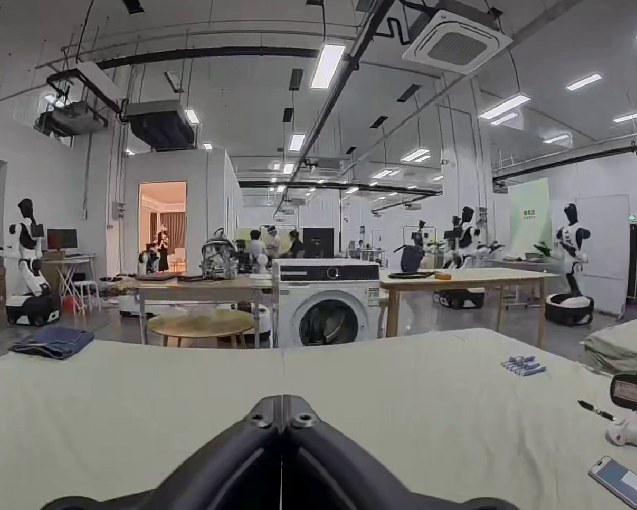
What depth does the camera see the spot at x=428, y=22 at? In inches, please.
Roughly 99.1in

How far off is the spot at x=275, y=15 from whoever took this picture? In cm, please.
Roughly 446.2cm

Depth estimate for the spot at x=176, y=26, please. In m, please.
Roughly 4.257m

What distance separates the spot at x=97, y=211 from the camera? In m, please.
Roughly 4.970m

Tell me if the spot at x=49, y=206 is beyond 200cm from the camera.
Yes

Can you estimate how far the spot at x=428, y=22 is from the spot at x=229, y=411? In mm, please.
Roughly 3739mm

